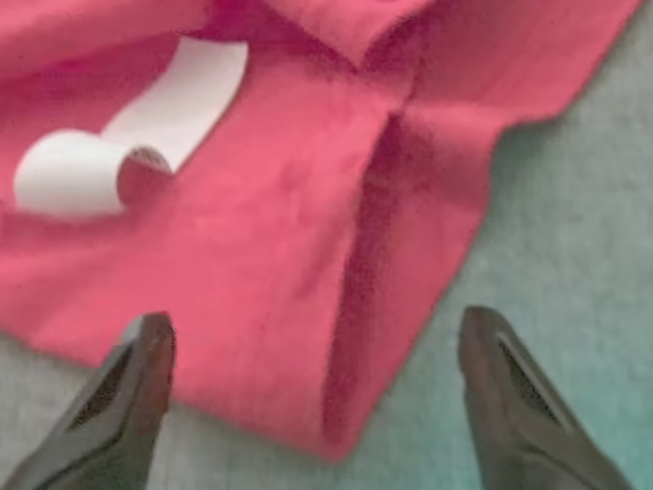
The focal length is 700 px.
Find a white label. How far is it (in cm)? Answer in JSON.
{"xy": [134, 134], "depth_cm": 15.3}
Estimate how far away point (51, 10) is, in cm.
15.7
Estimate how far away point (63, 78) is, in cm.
16.4
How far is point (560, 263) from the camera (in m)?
0.121
